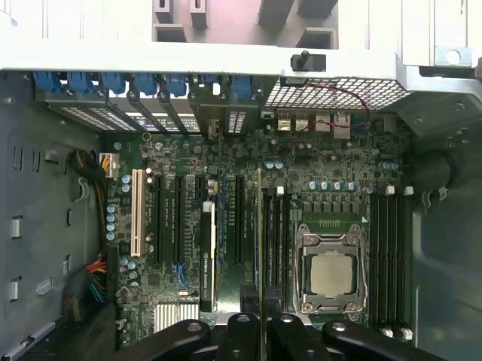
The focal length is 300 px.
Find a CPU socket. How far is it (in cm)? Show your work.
Position in the image: (330, 280)
Edges: (330, 234), (330, 312)
Span in the image = 312 - 234 = 78 px
True span ≈ 8.2 cm
Depth = focal length × true span / span in the image = 300 × 8.2 / 78 = 31.5 cm
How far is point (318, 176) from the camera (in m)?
0.315
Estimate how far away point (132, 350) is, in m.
0.091
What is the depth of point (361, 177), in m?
0.318
